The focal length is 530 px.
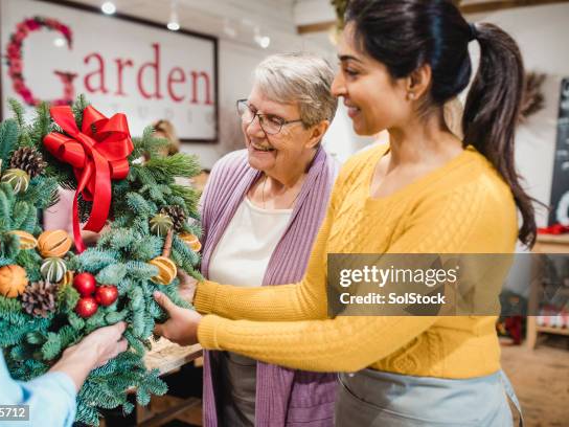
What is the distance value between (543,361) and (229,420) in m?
3.27

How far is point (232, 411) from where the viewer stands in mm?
1486

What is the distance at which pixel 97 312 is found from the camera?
92 cm

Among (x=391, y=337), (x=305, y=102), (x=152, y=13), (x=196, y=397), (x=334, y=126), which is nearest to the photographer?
(x=391, y=337)

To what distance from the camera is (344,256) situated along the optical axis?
1061mm

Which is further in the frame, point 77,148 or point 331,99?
point 331,99

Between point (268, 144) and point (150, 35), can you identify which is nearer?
point (268, 144)

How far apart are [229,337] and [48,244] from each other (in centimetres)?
39

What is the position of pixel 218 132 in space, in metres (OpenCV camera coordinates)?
(-0.68, -0.83, 5.42)

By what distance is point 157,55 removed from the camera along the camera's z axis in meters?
4.70

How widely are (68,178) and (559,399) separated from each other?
336 centimetres

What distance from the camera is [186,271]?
1.16 m

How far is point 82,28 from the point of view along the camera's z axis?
13.2ft

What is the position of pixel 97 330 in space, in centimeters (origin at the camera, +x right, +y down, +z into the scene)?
(-33, 20, 92)

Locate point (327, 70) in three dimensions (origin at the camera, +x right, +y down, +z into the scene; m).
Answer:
(0.12, -0.38, 1.42)

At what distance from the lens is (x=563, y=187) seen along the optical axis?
4.81 metres

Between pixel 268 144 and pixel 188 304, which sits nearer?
pixel 188 304

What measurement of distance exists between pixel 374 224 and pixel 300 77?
0.54 metres

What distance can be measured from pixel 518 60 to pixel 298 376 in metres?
0.88

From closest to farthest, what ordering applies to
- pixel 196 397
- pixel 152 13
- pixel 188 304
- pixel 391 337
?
pixel 391 337 < pixel 188 304 < pixel 196 397 < pixel 152 13

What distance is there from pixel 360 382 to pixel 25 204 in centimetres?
72

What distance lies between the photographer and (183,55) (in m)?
4.96

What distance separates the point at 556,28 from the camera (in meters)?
4.76
